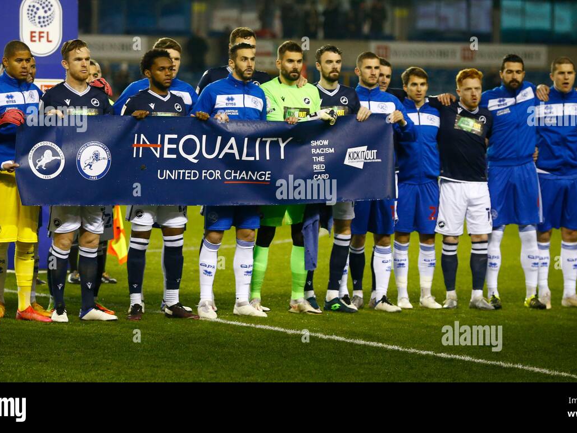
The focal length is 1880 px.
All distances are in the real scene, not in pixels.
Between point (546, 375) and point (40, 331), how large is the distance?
4.07m

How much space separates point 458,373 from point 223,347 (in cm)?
198

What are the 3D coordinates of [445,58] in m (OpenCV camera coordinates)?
(5.21, -5.24, 62.52)

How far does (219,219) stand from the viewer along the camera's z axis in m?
15.3

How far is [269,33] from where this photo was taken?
59.4 m

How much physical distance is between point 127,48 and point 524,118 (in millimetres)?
41083

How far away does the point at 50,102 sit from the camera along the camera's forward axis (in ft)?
47.5

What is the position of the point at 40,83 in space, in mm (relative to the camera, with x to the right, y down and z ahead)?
(-2677, -1436, 20354)

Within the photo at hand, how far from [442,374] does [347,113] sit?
4727mm

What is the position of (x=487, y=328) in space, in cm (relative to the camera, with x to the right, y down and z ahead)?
(157, 88, 1477)

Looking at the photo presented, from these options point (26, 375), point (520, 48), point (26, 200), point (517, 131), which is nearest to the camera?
point (26, 375)

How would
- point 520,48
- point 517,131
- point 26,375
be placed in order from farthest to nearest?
point 520,48 → point 517,131 → point 26,375

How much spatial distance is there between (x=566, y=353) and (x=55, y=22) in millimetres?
9285

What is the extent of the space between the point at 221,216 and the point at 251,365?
11.1 ft

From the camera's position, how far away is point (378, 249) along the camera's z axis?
17.1 m

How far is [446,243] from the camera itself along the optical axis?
692 inches

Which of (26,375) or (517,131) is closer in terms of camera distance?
(26,375)

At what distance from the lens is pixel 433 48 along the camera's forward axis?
62.3 meters

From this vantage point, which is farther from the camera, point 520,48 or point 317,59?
point 520,48

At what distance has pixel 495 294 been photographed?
17.7 meters

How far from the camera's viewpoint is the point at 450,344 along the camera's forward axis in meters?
13.8

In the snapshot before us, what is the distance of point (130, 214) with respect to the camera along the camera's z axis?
14997 millimetres
